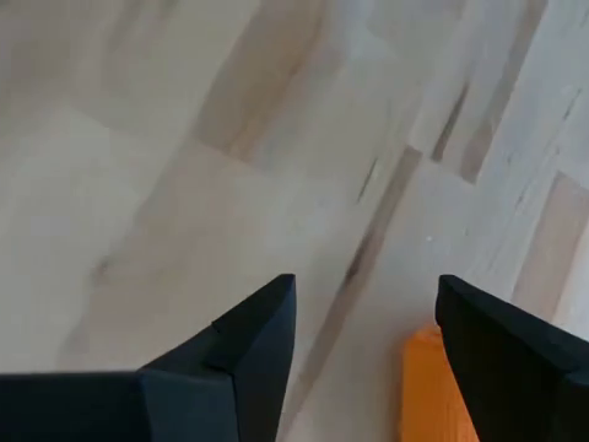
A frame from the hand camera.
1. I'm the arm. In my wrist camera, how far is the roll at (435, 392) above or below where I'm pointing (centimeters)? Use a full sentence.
In the tool frame, the up-or-down offset from the tool line to the roll at (435, 392) is 6.1 cm down.
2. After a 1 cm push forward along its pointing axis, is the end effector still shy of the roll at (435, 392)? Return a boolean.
True
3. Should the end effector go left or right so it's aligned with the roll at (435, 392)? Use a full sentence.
With the gripper as reference, the roll at (435, 392) sits to the right.
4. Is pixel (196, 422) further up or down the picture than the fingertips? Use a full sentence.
Pixel (196, 422) is further down in the picture.
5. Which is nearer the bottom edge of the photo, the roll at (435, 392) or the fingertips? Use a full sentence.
The roll at (435, 392) is nearer the bottom of the photo than the fingertips.
